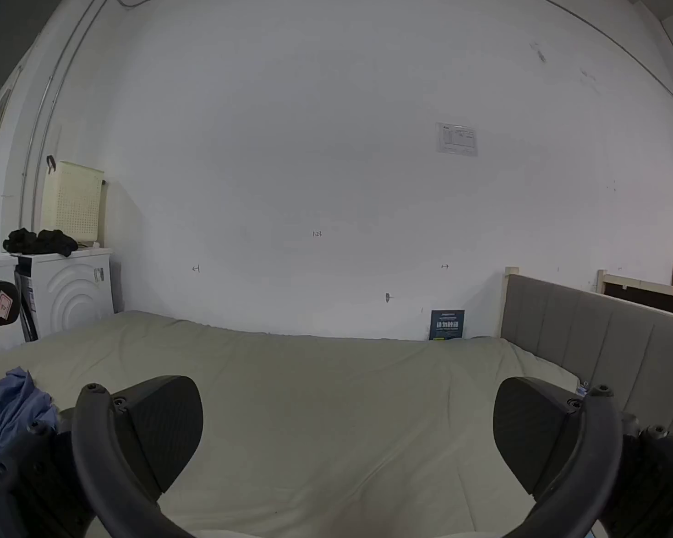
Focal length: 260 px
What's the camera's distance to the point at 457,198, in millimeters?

1129 mm

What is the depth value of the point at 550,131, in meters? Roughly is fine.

1.03 m

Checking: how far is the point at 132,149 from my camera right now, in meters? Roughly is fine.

1.21 m

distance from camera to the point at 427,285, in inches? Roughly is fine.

47 in

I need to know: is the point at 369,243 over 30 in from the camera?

yes

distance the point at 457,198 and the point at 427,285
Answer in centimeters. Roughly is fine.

44 cm

